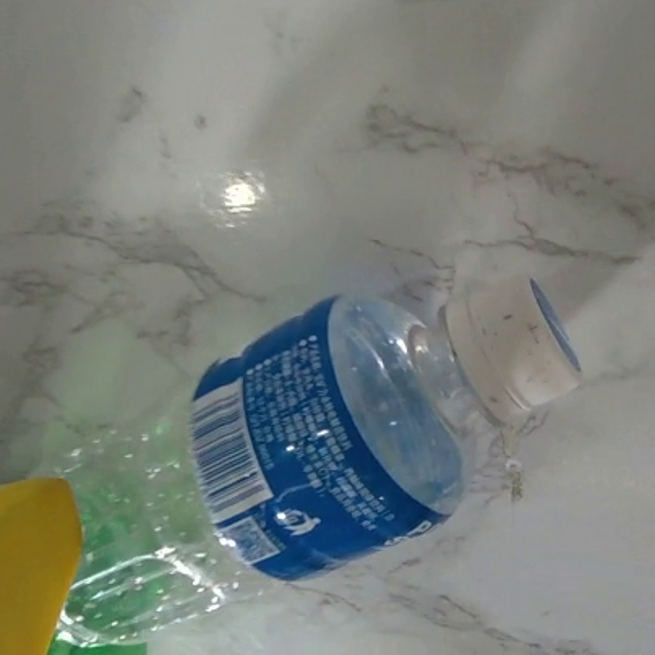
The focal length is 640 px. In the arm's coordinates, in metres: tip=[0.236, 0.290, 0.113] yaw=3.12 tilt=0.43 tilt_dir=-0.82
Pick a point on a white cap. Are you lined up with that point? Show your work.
White cap: pixel (509, 339)
Spot straight below the gripper: (455, 398)
Gap right in the picture ≈ 0.013 m
Gap up in the picture ≈ 0.015 m
Picture right, in the arm's axes = (cos(yaw), sin(yaw)) = (cos(3.12), sin(3.12)) = (-1.000, 0.022)
Picture up, in the arm's axes = (-sin(yaw), cos(yaw)) = (-0.022, -1.000)
Move = gap right · picture right + gap up · picture up = 0.013 · (-1.000, 0.022) + 0.015 · (-0.022, -1.000) = (-0.013, -0.015) m
Target = tip + move = (0.236, 0.290) + (-0.013, -0.015) = (0.223, 0.275) m
Length of the move = √((-0.013)² + (-0.015)²) = 0.01985 m
Lined up (within 0.02 m)? 0.01985 < 0.02, so yes
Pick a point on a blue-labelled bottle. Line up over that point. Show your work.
Blue-labelled bottle: pixel (321, 448)
Spot straight below the gripper: (455, 398)
Gap right in the picture ≈ -0.025 m
Gap up in the picture ≈ -0.008 m
Picture right, in the arm's axes = (cos(yaw), sin(yaw)) = (cos(3.12), sin(3.12)) = (-1.000, 0.022)
Picture up, in the arm's axes = (-sin(yaw), cos(yaw)) = (-0.022, -1.000)
Move = gap right · picture right + gap up · picture up = -0.025 · (-1.000, 0.022) + (-0.008) · (-0.022, -1.000) = (0.025, 0.007) m
Target = tip + move = (0.236, 0.290) + (0.025, 0.007) = (0.261, 0.297) m
Length of the move = √(0.025² + 0.007²) = 0.026 m
Already lined up (within 0.02 m)? 0.026 ≥ 0.02, so no
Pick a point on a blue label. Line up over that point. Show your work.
Blue label: pixel (297, 492)
Spot straight below the gripper: (455, 398)
Gap right in the picture ≈ -0.031 m
Gap up in the picture ≈ -0.018 m
Picture right, in the arm's axes = (cos(yaw), sin(yaw)) = (cos(3.12), sin(3.12)) = (-1.000, 0.022)
Picture up, in the arm's axes = (-sin(yaw), cos(yaw)) = (-0.022, -1.000)
Move = gap right · picture right + gap up · picture up = -0.031 · (-1.000, 0.022) + (-0.018) · (-0.022, -1.000) = (0.031, 0.017) m
Target = tip + move = (0.236, 0.290) + (0.031, 0.017) = (0.267, 0.307) m
Length of the move = √(0.031² + 0.017²) = 0.035 m
Already lined up (within 0.02 m)? 0.035 ≥ 0.02, so no
